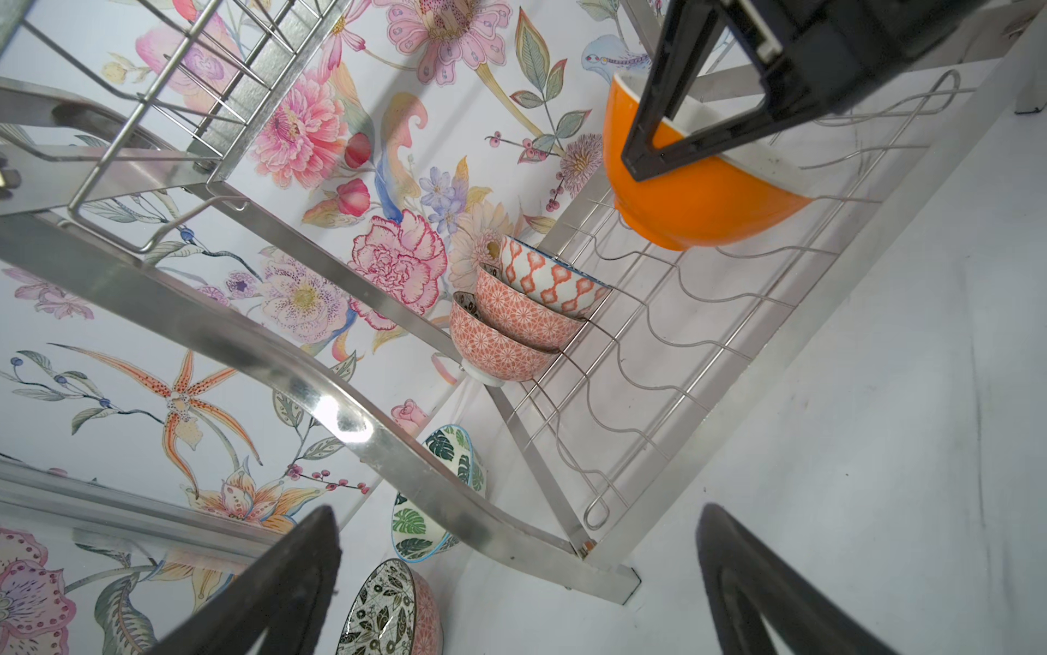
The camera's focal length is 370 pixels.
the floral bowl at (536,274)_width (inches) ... 1.5
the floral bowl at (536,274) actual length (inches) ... 3.7
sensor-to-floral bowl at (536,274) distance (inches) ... 12.1
